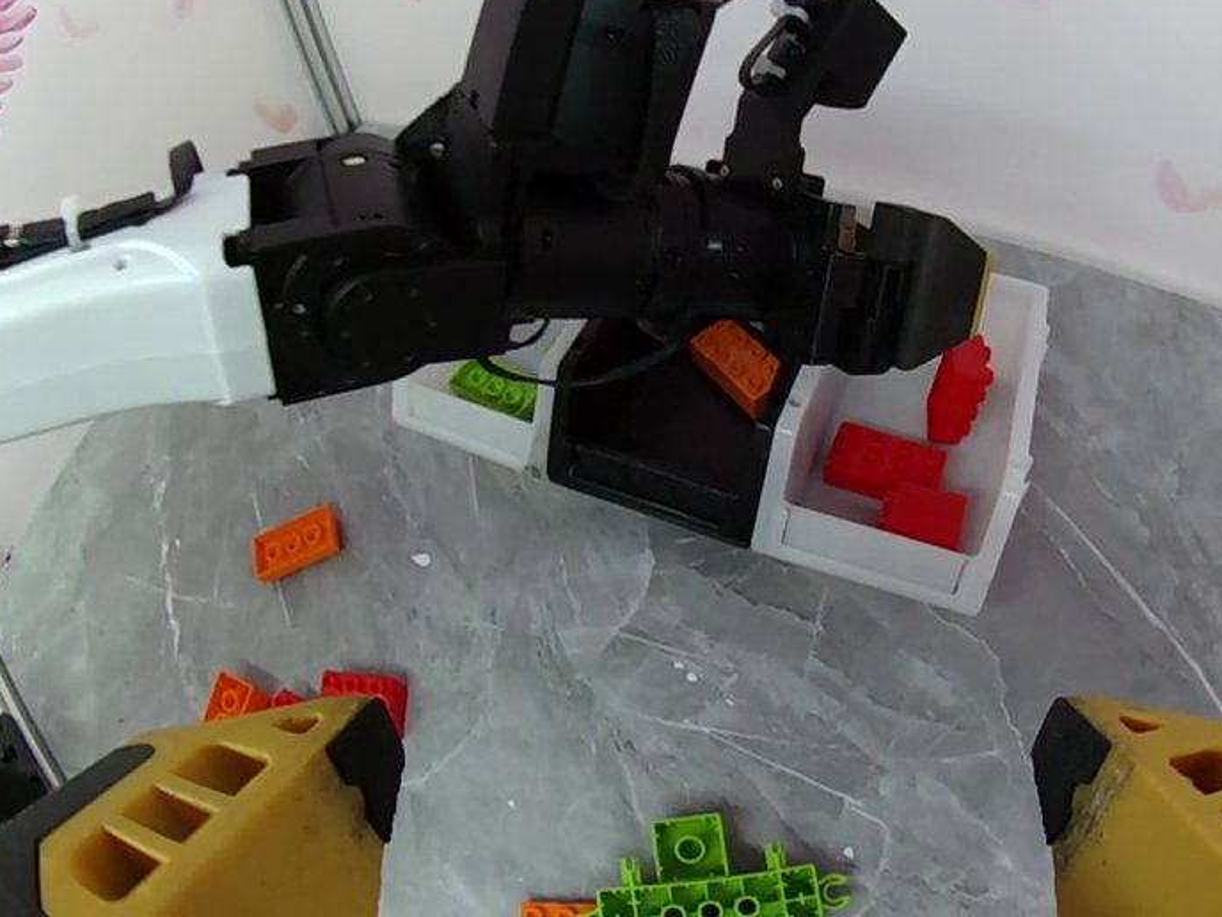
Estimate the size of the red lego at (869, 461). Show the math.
Actual size ≈ 6.1 cm
Opposite edges: (832, 450), (937, 483)
Size in pixels = √((937 - 832)² + (483 - 450)²) = 110 px
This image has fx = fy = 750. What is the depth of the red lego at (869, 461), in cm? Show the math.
Distance = focal length · actual size / size in pixels = 750 · 6.1 / 110 = 41.6 cm
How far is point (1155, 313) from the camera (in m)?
0.476
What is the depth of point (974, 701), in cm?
33.1
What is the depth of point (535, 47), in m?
0.180
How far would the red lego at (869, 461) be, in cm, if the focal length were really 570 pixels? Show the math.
Distance = focal length · actual size / size in pixels = 570 · 6.1 / 110 = 31.6 cm
